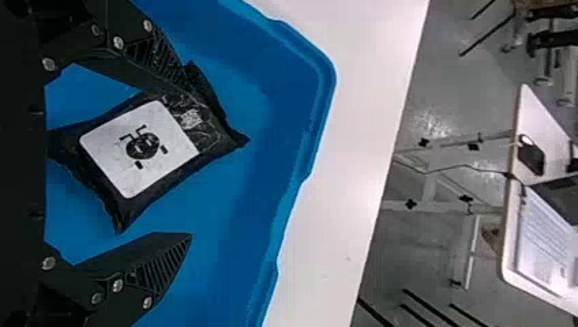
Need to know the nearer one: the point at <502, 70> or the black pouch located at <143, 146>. black pouch located at <143, 146>
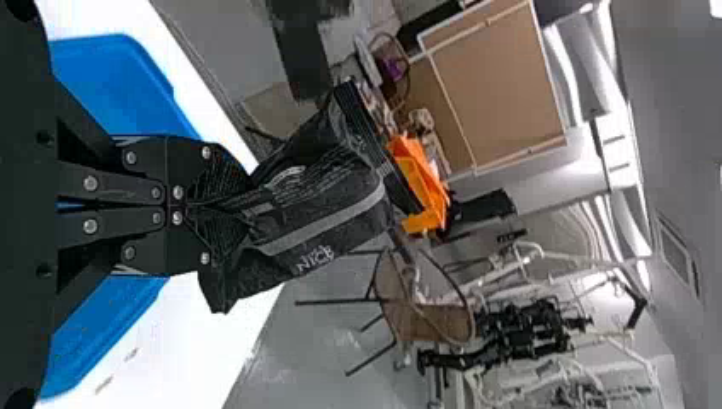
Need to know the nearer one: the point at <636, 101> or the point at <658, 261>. point at <636, 101>
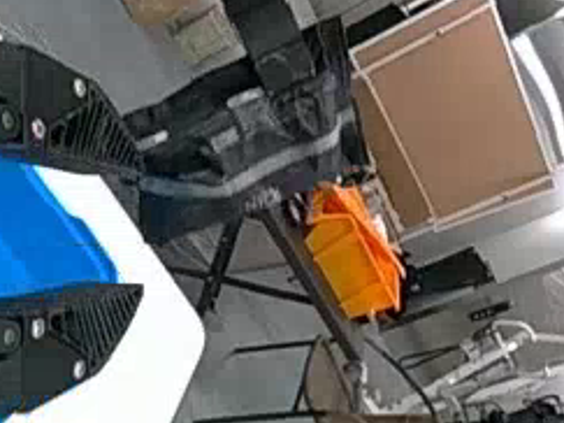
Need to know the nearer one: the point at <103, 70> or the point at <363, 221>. point at <363, 221>
